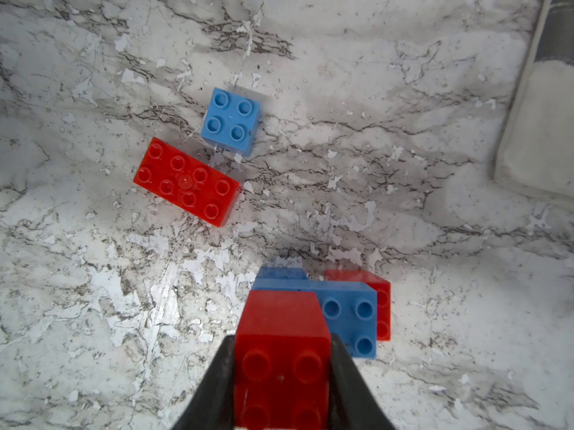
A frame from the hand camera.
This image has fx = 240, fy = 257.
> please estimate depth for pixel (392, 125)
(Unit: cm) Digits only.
18.3
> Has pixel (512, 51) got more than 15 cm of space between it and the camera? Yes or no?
Yes.
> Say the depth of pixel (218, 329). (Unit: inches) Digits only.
7.0
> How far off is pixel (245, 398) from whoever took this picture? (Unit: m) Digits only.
0.068
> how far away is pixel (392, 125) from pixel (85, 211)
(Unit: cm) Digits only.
23.5
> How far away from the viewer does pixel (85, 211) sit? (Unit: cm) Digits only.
17.0
